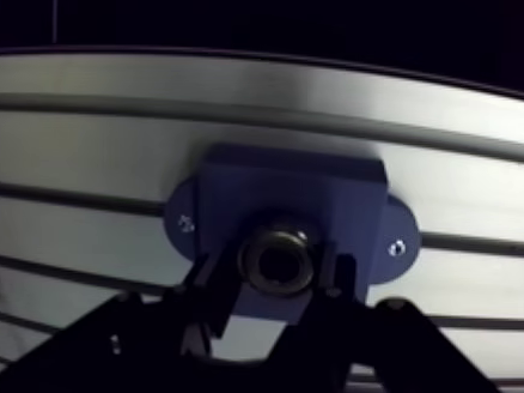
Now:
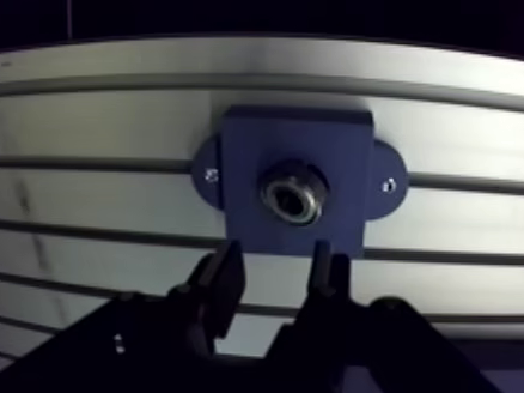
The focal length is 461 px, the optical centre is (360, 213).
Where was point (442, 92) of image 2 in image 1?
[465, 141]
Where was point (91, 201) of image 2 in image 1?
[51, 237]
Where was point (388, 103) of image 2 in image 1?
[401, 151]
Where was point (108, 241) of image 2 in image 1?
[70, 281]
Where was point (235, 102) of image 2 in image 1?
[219, 139]
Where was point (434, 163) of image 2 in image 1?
[449, 222]
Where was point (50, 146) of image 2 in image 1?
[6, 171]
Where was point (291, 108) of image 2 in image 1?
[286, 150]
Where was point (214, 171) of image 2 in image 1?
[189, 220]
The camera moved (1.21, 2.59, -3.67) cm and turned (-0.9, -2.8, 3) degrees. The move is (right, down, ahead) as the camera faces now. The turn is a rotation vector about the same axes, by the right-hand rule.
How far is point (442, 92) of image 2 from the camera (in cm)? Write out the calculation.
In image 1: (465, 141)
Lens distortion: small
Without the rotation = (465, 141) rotated by (0.9, 2.8, -3) degrees = (485, 127)
Parallax in x = 485 - 442 = 43 px
Pixels from centre = 485 - 360 = 125 px
Depth = (focal length * move right - pixels from centre * move ahead) / parallax = (461 * 1.21 - 125 * (-3.67)) / 43 = (557.81 - (-458.75)) / 43 = 1016.56 / 43 = 23.6 cm
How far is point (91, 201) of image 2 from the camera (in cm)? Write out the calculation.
In image 1: (51, 237)
Lens distortion: too large to triangulate
Estimated depth ≈ 25.7 cm
